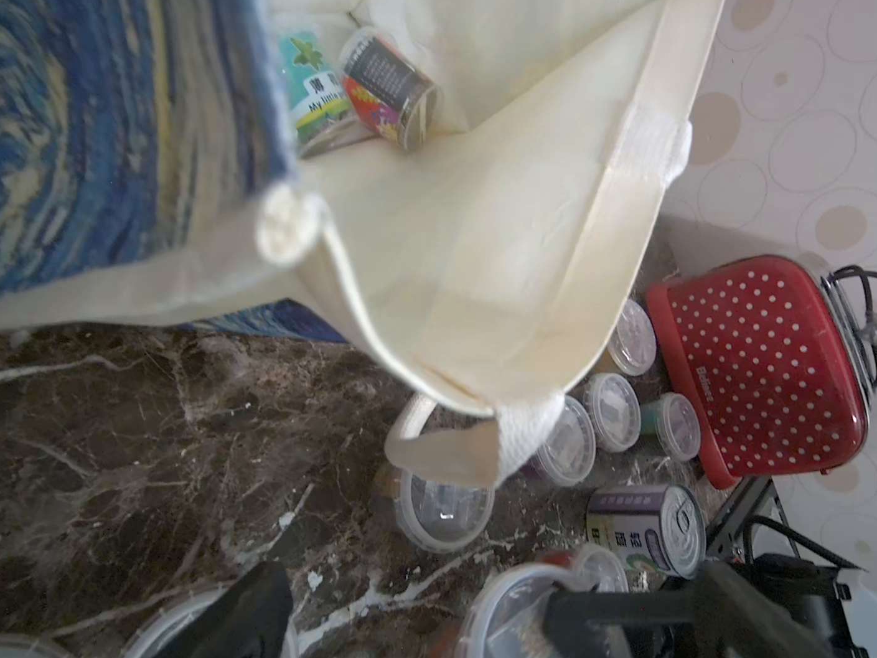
Suppose a tracker confused the two and placed the red polka-dot toaster at the teal seed jar located at (312, 83)'s location. In the image, is its error toward the right or left?
1: left 2: right
1
If the purple-labelled jar located at (647, 528)'s image x-coordinate (increasing rightward) were mistakenly reported using the teal seed jar located at (312, 83)'s, would the value be too large or too small?
1: too large 2: too small
2
Would the red polka-dot toaster need a longer hook than the teal seed jar located at (312, 83) to pull it in to the camera?
1: no 2: yes
2
If the image centre were the origin and the x-axis pointed right, would the red polka-dot toaster's x value be positive or negative?
1: positive 2: negative
1
